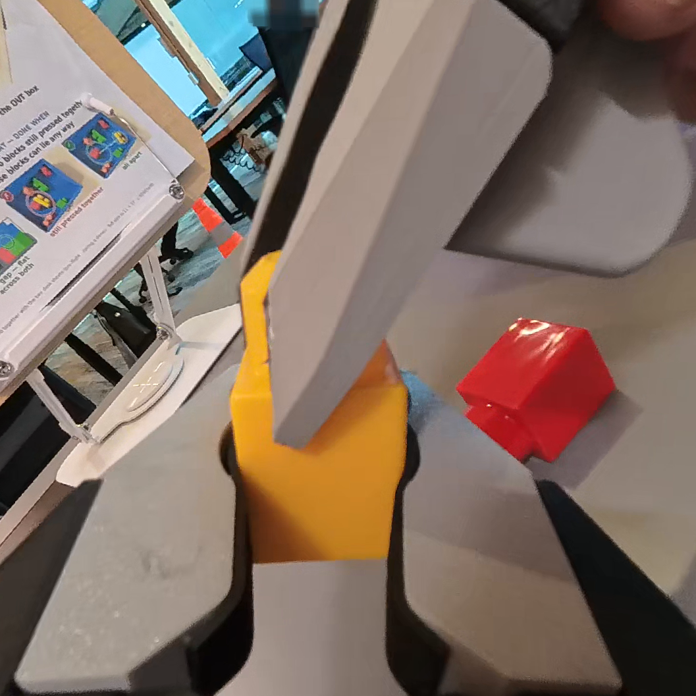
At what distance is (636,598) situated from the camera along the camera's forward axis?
2.78 inches

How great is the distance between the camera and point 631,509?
0.525 feet

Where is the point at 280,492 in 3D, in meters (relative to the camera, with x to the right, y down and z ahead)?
(-0.013, 0.029, 0.098)

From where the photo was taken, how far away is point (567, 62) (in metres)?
0.080

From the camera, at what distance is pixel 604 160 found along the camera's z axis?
8.5 cm

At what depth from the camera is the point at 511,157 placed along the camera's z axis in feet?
0.263

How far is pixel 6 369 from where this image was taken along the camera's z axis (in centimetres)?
32.9

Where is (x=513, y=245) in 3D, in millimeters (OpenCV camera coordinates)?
(24, -14, 84)

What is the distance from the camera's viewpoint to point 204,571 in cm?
7.1

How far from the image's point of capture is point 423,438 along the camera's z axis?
103 millimetres

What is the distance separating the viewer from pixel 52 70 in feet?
1.353
